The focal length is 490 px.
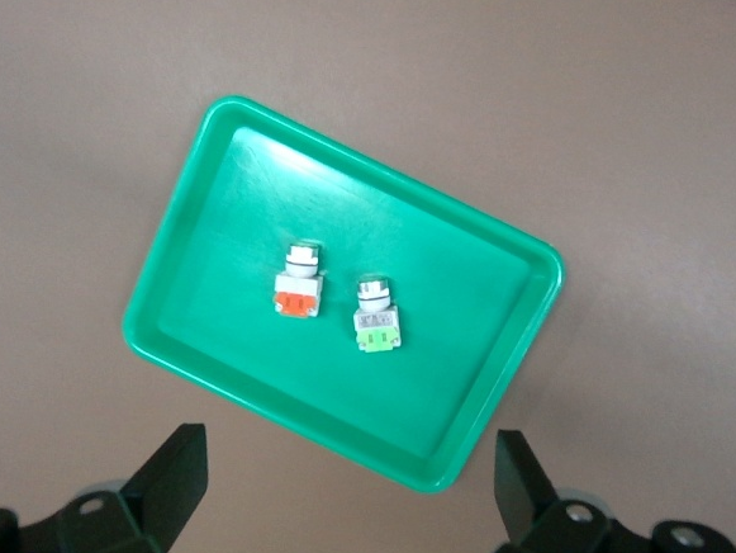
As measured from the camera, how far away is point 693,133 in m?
0.407

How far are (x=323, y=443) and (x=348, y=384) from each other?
57 mm

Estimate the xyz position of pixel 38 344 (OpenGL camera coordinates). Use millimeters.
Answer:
(-322, -66, -487)

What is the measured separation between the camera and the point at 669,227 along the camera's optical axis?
0.421 metres

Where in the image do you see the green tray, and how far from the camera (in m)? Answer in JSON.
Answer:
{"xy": [455, 344], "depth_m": 0.452}

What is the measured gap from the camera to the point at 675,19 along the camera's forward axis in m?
0.394

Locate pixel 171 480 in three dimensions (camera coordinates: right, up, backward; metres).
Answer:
(-0.050, -0.052, -0.128)

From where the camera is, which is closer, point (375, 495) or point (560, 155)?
point (560, 155)

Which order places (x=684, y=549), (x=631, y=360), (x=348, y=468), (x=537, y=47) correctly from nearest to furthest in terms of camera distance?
1. (x=684, y=549)
2. (x=537, y=47)
3. (x=631, y=360)
4. (x=348, y=468)

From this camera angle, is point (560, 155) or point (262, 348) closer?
point (560, 155)

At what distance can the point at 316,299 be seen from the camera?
1.406 ft

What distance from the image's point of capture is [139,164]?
0.451 meters

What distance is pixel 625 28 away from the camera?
1.309 feet

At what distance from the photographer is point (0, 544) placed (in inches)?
3.83

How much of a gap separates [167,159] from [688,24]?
1.516 ft

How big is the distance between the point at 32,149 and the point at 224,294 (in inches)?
8.70

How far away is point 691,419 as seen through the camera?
446mm

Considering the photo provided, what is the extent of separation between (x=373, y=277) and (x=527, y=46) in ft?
0.783
